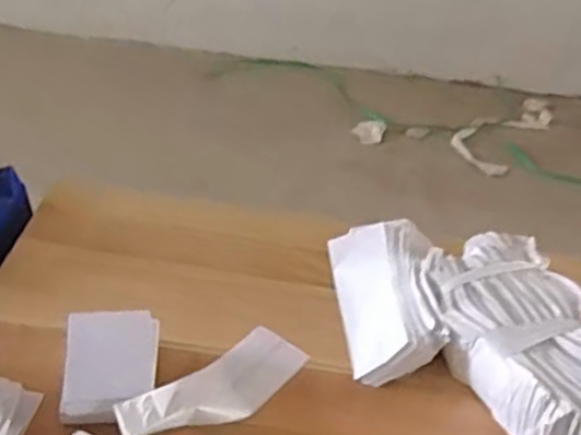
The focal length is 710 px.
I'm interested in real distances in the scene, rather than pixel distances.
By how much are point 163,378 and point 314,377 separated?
170 millimetres

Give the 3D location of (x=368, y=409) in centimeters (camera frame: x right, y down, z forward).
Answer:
(8.7, 21.5, 77.5)

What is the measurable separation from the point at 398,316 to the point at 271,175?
108.5 centimetres

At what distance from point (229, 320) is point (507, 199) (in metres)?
1.38

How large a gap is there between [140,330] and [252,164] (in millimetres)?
1145

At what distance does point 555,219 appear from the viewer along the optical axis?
6.585 feet

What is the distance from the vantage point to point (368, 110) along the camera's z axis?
239.3 cm

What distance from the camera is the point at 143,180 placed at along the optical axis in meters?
1.51

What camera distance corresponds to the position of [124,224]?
1022 millimetres

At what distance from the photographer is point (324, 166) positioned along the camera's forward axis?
2.00 m

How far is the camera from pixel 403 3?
104.37 inches

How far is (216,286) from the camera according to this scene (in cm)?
88.1

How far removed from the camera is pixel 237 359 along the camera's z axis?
79.0 centimetres

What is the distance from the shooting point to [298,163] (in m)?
1.97

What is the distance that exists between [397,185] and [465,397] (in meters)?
1.27

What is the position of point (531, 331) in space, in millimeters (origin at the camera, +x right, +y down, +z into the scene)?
(263, 127, 776)

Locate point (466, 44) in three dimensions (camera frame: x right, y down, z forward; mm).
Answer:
(602, -574, 2602)
